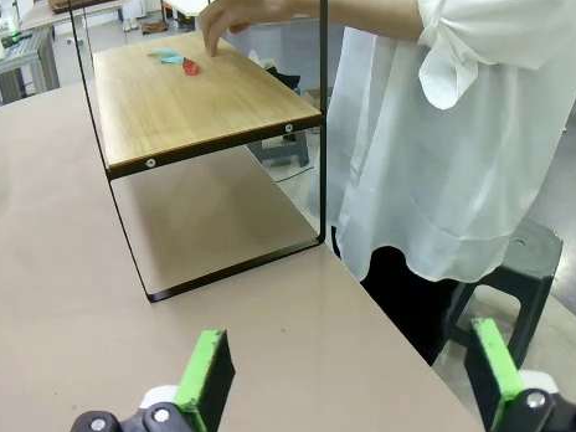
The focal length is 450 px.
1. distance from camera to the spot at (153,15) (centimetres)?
~541.7 cm.
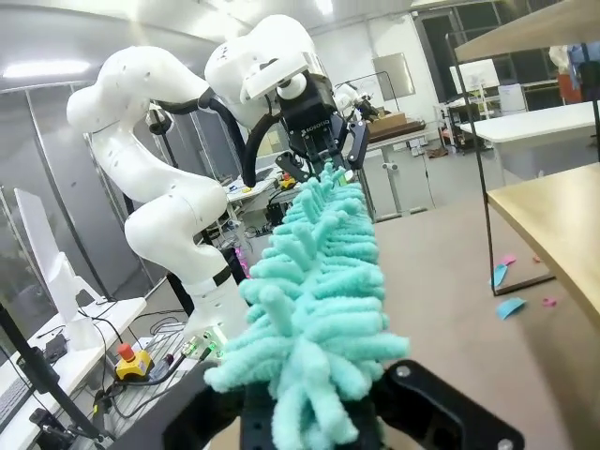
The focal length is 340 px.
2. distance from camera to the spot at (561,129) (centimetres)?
~111.0 cm.
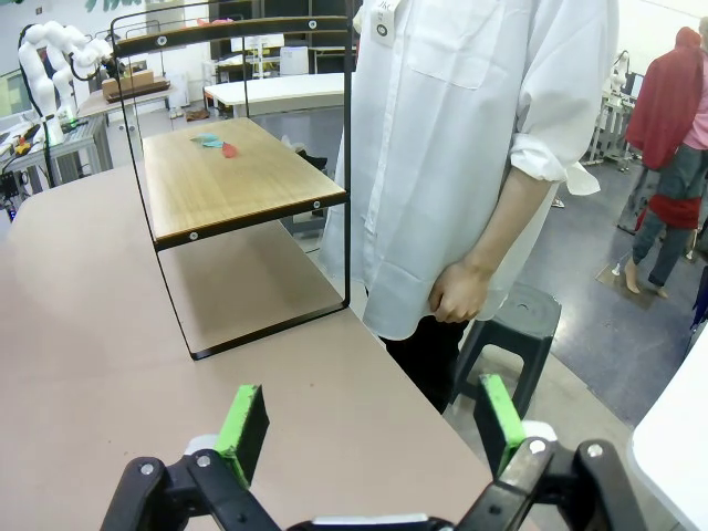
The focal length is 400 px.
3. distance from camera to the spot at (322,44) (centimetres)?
~522.0 cm.
